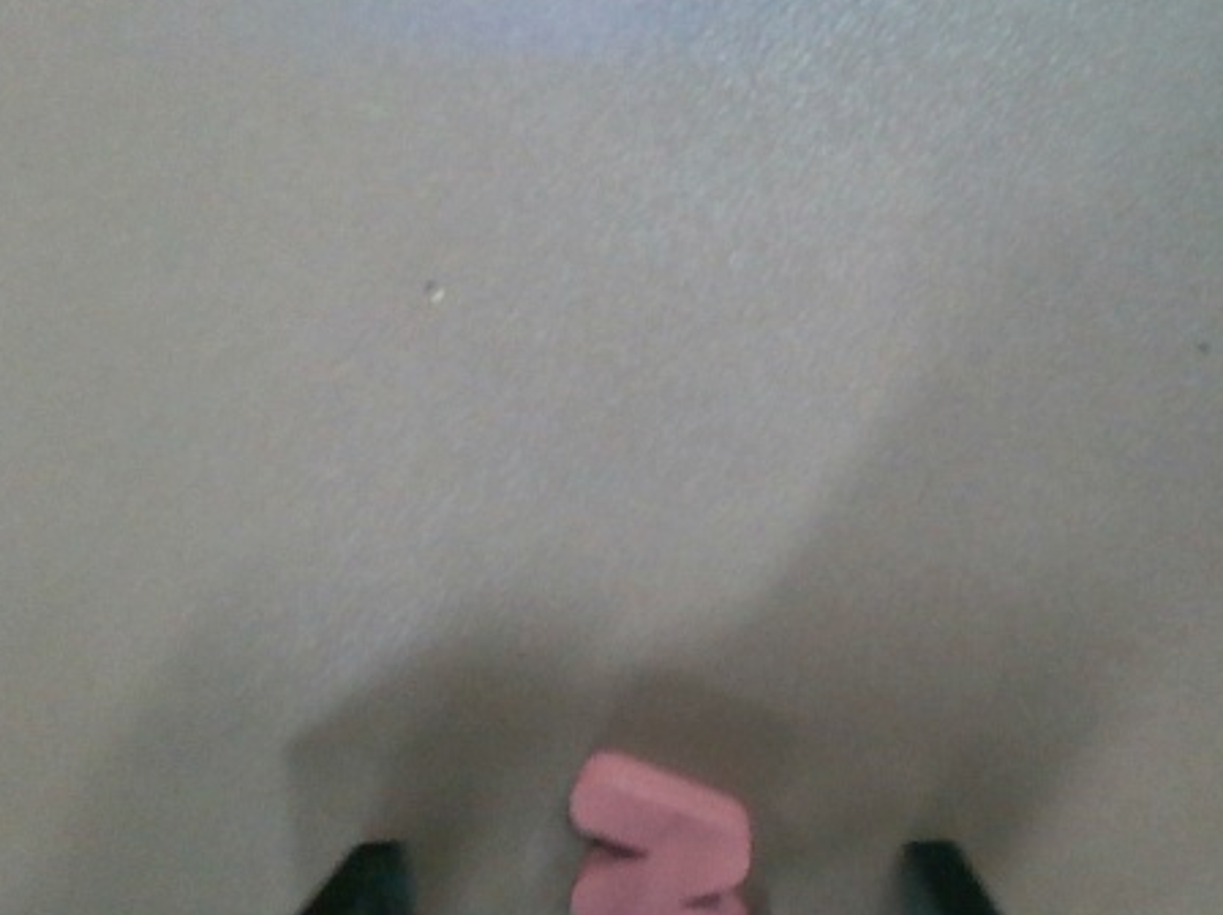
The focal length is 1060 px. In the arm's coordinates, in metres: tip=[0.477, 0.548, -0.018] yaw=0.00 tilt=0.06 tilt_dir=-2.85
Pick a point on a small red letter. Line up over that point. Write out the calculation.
Small red letter: at (660, 891)
Going straight down, the gripper lands at: (658, 870)
Gap right in the image ≈ 0.003 m
Gap up in the image ≈ 0.010 m
Image right, in the arm's axes = (cos(yaw), sin(yaw)) = (cos(0.00), sin(0.00)) = (1.000, 0.000)
Image up, in the arm's axes = (-sin(yaw), cos(yaw)) = (0.000, 1.000)
Move = gap right · image right + gap up · image up = 0.003 · (1.000, 0.000) + 0.010 · (0.000, 1.000) = (0.003, 0.010) m
Target = tip + move = (0.477, 0.548) + (0.003, 0.010) = (0.480, 0.558) m
Distance to move = √(0.003² + 0.010²) = 0.010 m
Lined up before moving (within 0.02 m)? 0.010 < 0.02, so yes
